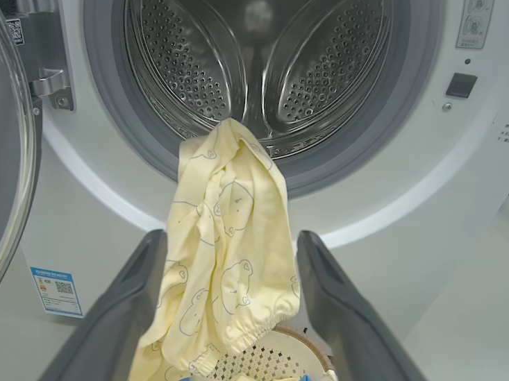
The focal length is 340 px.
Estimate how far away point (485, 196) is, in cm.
35.5
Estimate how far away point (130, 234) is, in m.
0.437
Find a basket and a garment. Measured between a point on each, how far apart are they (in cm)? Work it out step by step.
Basket: at (285, 355), depth ≈ 46.2 cm
Garment: at (229, 286), depth ≈ 42.3 cm
Offset across the image ≈ 13.0 cm
Depth offset = 46.2 - 42.3 = 3.9 cm
Distance = √(offset across the image² + depth offset²) = √(13.0² + 3.9²) = 13.6 cm
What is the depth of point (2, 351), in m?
0.531
